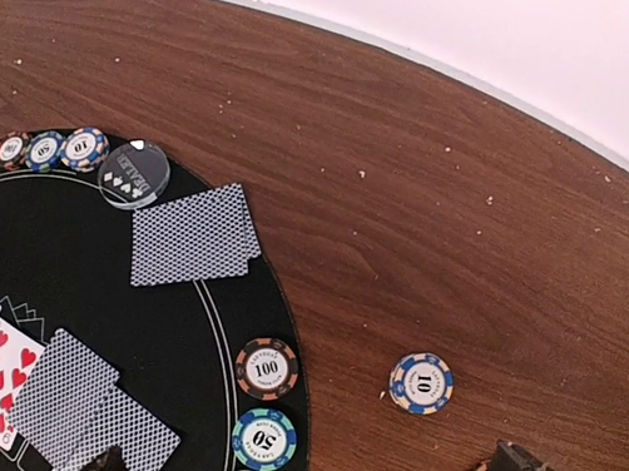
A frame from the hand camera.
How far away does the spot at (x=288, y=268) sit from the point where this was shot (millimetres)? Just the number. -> 302
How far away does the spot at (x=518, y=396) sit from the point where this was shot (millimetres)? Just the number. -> 272
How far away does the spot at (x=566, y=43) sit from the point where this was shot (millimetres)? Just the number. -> 337
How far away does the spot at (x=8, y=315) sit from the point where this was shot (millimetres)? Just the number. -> 264
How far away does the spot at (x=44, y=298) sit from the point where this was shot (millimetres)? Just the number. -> 272
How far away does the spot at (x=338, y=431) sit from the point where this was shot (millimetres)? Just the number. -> 256
